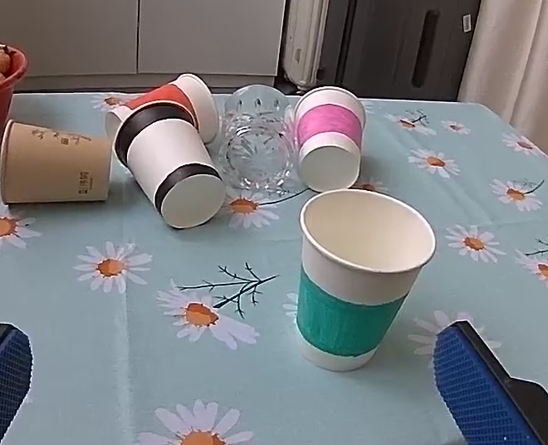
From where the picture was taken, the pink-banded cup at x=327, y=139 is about 17.6 inches away.
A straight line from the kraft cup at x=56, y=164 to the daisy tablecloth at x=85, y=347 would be 6.1 inches long.
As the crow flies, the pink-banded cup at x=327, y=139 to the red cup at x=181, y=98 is 5.5 inches.
